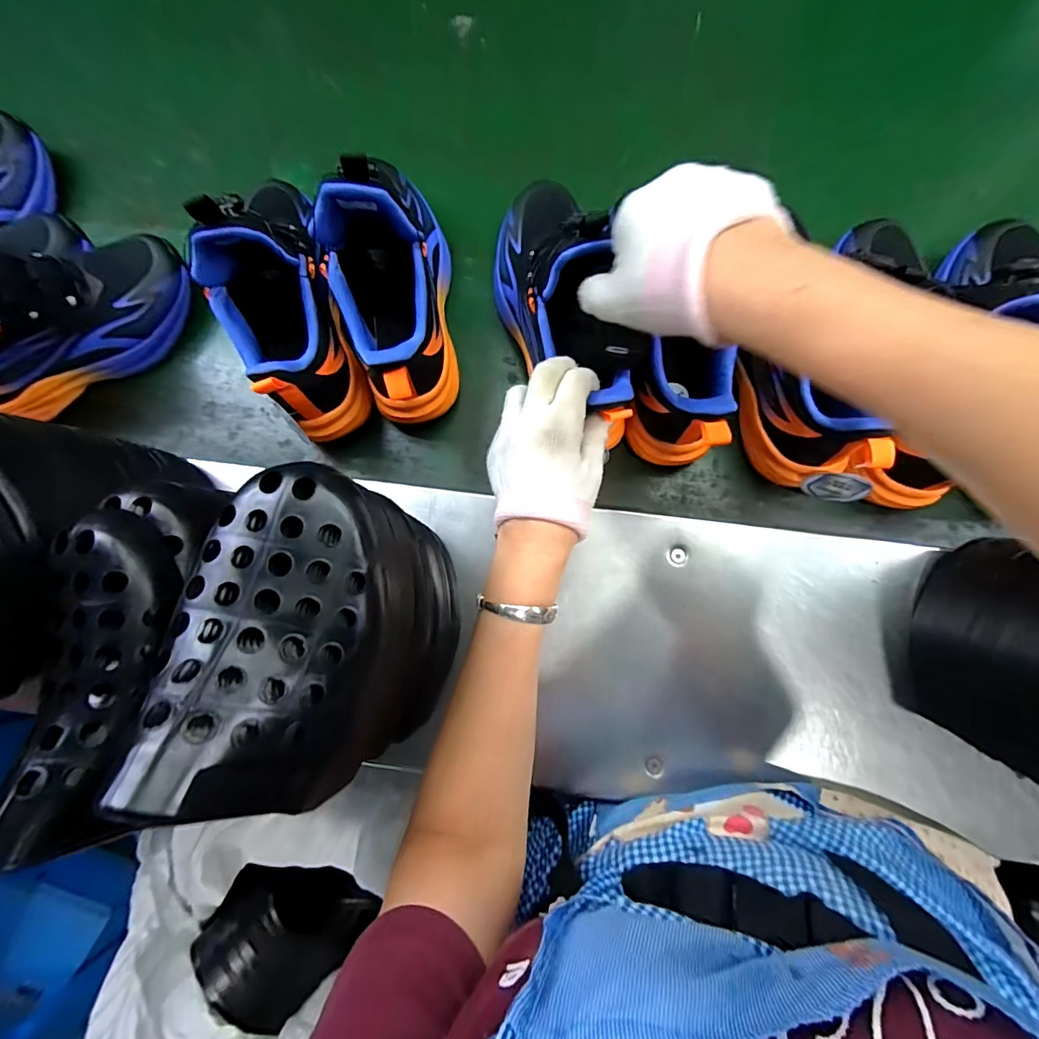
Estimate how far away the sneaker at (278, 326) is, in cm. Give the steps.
Opposite edges: (236, 195), (317, 443)
Actual size across the view ~ 21.2 cm
Size in the image = sqrt((317 - 236)**2 + (443 - 195)**2) = 261 px
Focal length ~ 470 px
Distance = focal length * actual size / size in the image = 470 * 21.2 / 261 = 38.2 cm
